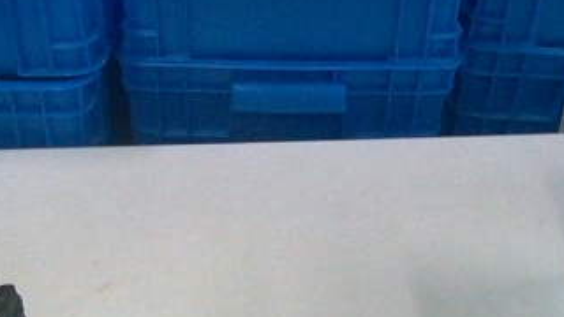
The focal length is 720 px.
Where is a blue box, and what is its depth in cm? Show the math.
Position in the image: (233, 99)
Edges: (129, 100), (445, 100)
Size in pixels = 445 - 129 = 316 px
Real size ≈ 29.4 cm
Distance = focal length · real size / size in pixels = 720 · 29.4 / 316 = 67.0 cm
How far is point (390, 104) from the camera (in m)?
0.666
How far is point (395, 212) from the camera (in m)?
0.535
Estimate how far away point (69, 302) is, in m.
0.454
